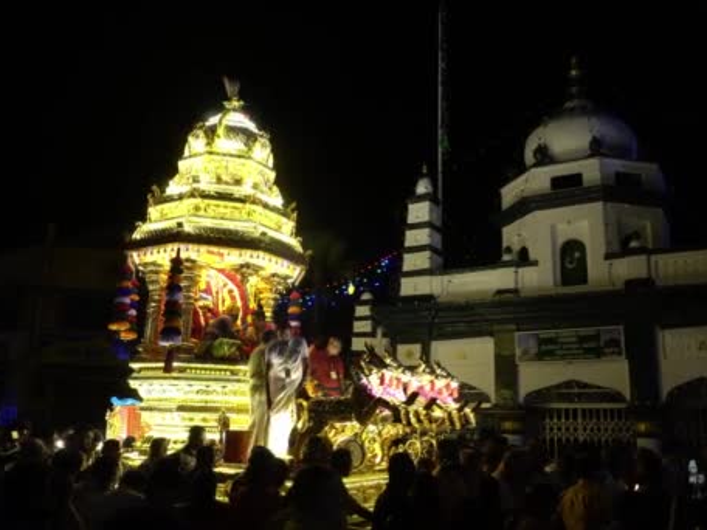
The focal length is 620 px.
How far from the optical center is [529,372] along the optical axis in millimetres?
20702

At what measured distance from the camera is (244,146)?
12.0m

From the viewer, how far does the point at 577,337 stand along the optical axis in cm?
2009

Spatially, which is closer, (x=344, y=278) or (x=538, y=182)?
(x=538, y=182)

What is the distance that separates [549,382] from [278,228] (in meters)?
12.3

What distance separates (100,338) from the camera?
90.6 ft

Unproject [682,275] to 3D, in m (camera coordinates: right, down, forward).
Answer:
(10.57, 0.32, 19.23)

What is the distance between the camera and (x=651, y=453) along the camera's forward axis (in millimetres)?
5560

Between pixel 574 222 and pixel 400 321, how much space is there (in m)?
7.35

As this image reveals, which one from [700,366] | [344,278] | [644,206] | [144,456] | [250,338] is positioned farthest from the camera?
[344,278]

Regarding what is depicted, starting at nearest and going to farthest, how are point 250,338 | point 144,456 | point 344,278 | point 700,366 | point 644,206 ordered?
point 144,456
point 250,338
point 700,366
point 644,206
point 344,278

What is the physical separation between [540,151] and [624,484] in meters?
18.9

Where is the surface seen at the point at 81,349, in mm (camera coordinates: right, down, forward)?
(-11701, 3644, 27319)

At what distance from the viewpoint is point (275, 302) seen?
12.6 metres

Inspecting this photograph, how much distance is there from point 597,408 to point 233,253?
13831 mm

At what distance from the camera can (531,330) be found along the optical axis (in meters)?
20.9

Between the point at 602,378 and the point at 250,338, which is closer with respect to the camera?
the point at 250,338

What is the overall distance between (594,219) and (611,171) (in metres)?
2.24

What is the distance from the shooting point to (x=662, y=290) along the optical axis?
741 inches

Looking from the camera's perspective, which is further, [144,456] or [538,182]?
[538,182]

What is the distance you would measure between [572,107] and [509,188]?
160 inches

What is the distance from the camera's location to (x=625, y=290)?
63.4ft

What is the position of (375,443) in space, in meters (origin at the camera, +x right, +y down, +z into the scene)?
(0.33, 2.62, 9.01)
